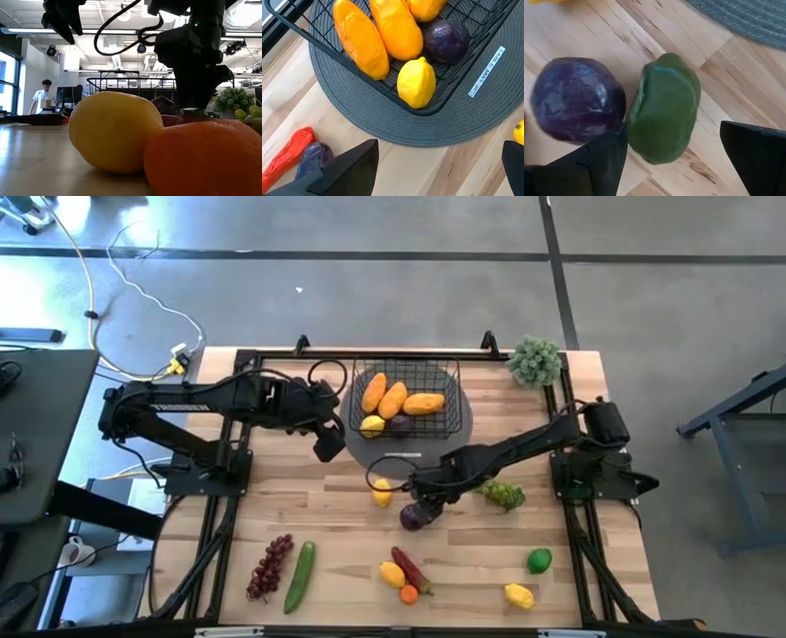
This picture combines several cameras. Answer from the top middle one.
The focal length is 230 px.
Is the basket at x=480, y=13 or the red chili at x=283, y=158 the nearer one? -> Looking at the basket at x=480, y=13 and the red chili at x=283, y=158, the camera sits closer to the red chili.
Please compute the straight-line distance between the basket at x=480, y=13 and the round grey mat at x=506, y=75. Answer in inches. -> The distance of the basket at x=480, y=13 from the round grey mat at x=506, y=75 is about 4.5 inches.
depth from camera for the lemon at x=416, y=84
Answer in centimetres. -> The lemon at x=416, y=84 appears at a camera distance of 29.5 centimetres.
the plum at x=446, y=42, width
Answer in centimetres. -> The true width of the plum at x=446, y=42 is 6.2 centimetres.
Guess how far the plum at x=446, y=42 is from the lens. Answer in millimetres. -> The plum at x=446, y=42 is at a depth of 298 millimetres.
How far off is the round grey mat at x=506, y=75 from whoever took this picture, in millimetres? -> The distance between the lens and the round grey mat at x=506, y=75 is 343 millimetres.
